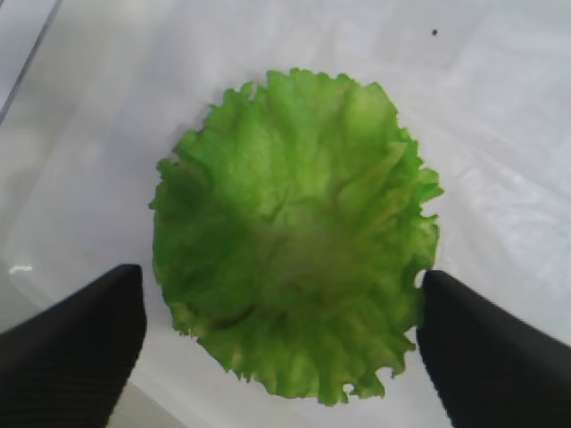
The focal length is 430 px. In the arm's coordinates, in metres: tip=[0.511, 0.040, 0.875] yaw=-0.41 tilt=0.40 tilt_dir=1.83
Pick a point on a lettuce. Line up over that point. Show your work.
Lettuce: at (294, 238)
Where the gripper would land: (312, 262)
Error right in the image ≈ -0.007 m
Error up in the image ≈ 0.009 m
Image right, in the arm's axes = (cos(yaw), sin(yaw)) = (cos(-0.41), sin(-0.41)) = (0.917, -0.399)
Image up, in the arm's axes = (-sin(yaw), cos(yaw)) = (0.399, 0.917)
Move = error right × image right + error up × image up = -0.007 × (0.917, -0.399) + 0.009 × (0.399, 0.917) = (-0.003, 0.011) m
Goal = tip + move = (0.511, 0.040) + (-0.003, 0.011) = (0.508, 0.051) m
Distance to move = √((-0.003)² + 0.011²) = 0.011 m
Lined up before the move (within 0.02 m)? 0.011 < 0.02, so yes
